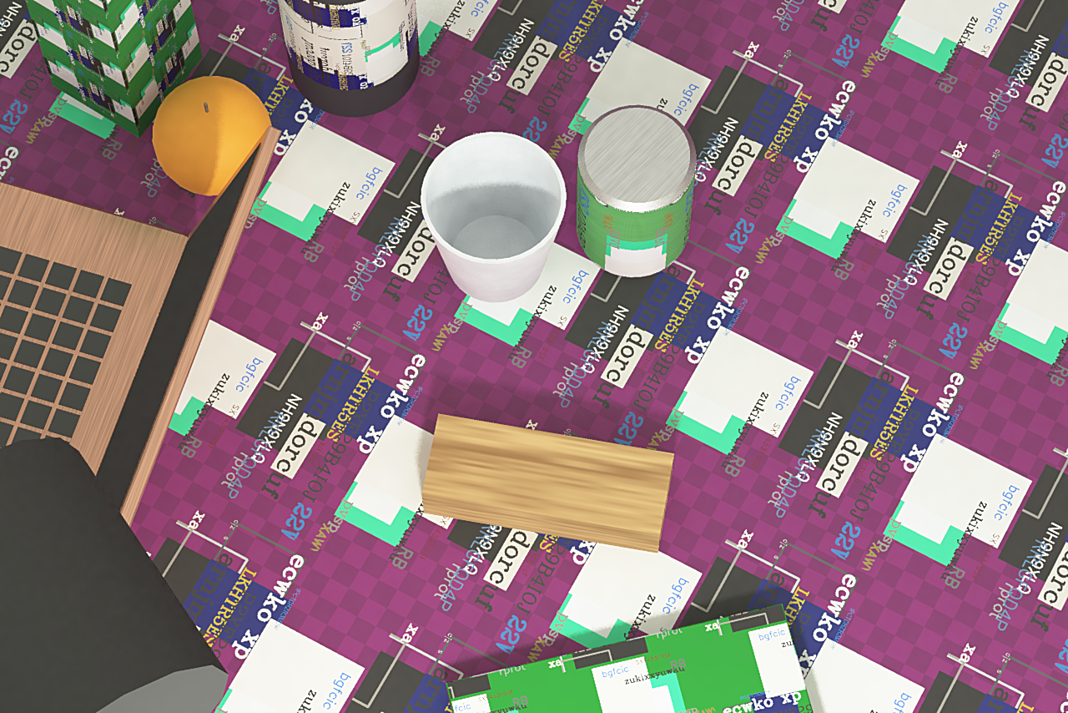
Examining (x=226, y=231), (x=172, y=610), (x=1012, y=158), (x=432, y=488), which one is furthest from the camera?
(x=1012, y=158)

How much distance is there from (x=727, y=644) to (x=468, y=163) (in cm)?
34.8

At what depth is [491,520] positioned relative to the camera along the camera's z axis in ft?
6.382

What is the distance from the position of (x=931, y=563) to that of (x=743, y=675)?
147mm

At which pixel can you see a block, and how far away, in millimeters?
(547,482), 1925 millimeters

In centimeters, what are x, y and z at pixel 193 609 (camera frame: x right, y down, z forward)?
(-21.3, 15.8, 193.3)

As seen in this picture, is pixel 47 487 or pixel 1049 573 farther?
pixel 1049 573

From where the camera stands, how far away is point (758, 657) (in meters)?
1.895

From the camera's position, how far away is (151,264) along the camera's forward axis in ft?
6.588

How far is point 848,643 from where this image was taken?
1923 millimetres

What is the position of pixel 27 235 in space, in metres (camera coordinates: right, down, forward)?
(-0.330, -0.079, 2.016)

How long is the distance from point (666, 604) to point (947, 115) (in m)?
0.391

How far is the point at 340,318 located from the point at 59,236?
0.191m

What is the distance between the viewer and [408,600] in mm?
1934

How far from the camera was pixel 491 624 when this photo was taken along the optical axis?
6.327ft

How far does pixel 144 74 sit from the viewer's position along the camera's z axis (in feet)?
6.572

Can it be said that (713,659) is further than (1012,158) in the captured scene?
No

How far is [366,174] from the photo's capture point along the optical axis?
204.5 cm
